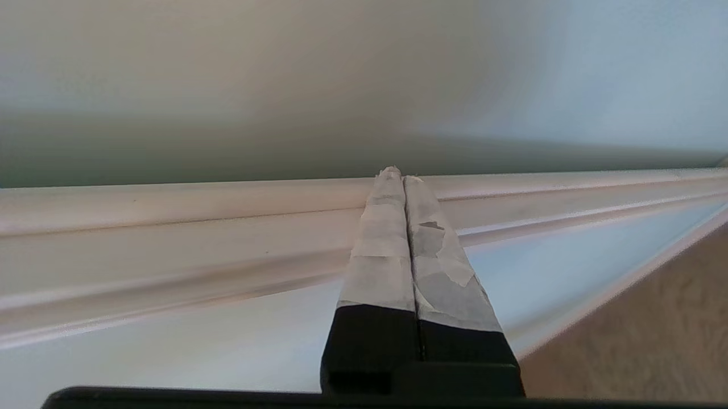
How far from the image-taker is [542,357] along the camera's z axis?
0.77m

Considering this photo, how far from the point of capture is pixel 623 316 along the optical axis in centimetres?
63.9

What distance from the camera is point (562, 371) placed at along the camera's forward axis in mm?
732

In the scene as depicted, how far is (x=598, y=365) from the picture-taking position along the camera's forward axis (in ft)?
2.21

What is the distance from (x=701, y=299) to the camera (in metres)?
0.55

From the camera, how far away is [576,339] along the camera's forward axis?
705 mm

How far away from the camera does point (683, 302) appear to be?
56.9 centimetres
